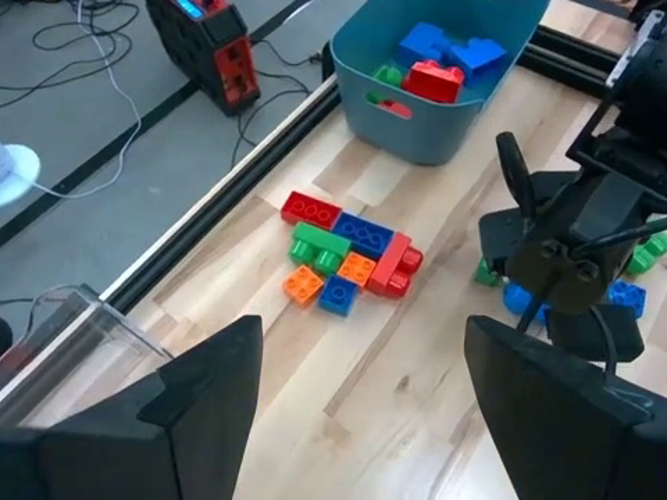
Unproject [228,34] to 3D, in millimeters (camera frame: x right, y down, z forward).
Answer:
(-352, -723, 1498)

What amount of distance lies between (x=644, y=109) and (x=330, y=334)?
320mm

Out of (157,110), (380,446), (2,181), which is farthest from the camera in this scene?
(157,110)

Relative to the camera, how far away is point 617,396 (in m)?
0.07

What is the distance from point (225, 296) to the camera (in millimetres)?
486

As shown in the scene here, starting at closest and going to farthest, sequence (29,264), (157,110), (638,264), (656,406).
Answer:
(656,406) → (638,264) → (29,264) → (157,110)

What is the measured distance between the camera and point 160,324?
472 millimetres

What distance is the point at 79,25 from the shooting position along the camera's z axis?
6.899 ft

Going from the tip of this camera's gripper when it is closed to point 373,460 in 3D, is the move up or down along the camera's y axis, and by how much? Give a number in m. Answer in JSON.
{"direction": "down", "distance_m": 0.170}

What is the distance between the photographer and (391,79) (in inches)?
23.54

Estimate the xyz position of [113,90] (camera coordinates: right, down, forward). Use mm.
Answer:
(-929, -670, 1872)

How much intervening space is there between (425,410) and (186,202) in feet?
4.42

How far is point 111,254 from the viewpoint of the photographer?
1486 millimetres

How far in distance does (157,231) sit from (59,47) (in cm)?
119.4

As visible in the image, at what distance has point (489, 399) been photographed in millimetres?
93

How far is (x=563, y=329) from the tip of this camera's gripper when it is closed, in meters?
0.30

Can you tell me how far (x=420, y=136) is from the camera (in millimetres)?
513

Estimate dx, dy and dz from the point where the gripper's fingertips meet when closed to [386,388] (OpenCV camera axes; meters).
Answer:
(0.043, 0.114, 0.325)

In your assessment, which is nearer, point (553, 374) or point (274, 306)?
point (553, 374)

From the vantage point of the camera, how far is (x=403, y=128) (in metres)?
0.52

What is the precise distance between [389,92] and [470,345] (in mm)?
415

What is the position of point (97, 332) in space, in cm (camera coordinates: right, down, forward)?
(-24.7, 8.7, 46.3)

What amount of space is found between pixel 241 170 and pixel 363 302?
224 millimetres

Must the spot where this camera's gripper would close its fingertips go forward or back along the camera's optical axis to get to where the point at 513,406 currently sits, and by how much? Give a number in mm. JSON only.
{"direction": "back", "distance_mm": 26}

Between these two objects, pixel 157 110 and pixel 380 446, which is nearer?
pixel 380 446

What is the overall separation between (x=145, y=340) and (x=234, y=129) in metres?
1.46

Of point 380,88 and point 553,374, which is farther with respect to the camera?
point 380,88
